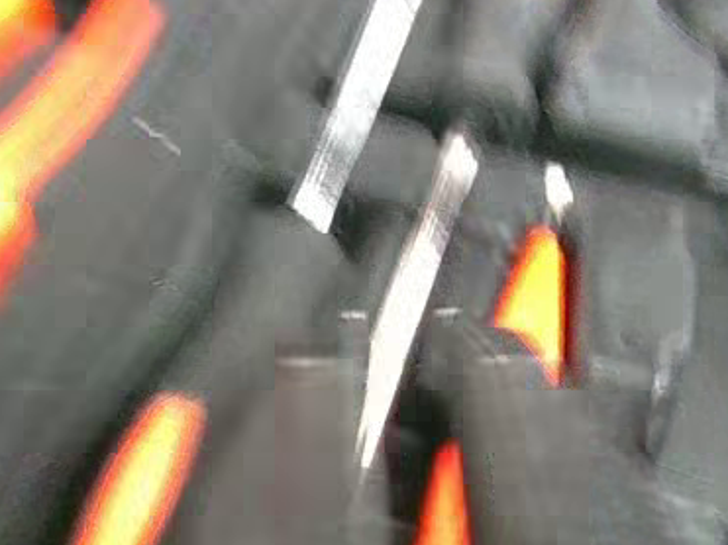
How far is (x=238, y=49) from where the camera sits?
150 millimetres

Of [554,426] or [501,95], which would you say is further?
[501,95]

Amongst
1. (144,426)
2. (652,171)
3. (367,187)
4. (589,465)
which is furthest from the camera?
(652,171)

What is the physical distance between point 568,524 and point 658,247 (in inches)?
3.26

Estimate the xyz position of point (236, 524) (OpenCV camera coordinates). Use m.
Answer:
(-0.011, 0.021, 0.065)

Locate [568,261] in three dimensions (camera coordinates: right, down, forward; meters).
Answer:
(0.035, -0.002, 0.135)

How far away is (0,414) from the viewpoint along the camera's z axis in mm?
98

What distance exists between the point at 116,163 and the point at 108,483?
0.054 m

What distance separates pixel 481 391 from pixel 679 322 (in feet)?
0.194

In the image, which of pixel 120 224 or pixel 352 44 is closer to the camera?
pixel 120 224

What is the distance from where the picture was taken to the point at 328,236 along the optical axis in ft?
0.428

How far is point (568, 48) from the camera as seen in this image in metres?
0.169

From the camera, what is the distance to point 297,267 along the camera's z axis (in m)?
0.124

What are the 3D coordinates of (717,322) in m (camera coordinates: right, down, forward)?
(0.065, 0.009, 0.147)

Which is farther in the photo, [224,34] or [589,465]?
[224,34]

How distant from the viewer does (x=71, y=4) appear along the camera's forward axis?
0.168 metres

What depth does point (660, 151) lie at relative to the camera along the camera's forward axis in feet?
0.531

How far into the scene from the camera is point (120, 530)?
9.3 centimetres

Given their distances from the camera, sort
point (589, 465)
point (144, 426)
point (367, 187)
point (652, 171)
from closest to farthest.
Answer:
point (589, 465) → point (144, 426) → point (367, 187) → point (652, 171)

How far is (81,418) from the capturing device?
103 millimetres

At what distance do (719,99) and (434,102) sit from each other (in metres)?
0.061

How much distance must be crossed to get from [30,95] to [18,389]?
0.067 m

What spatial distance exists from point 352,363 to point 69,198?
2.54 inches
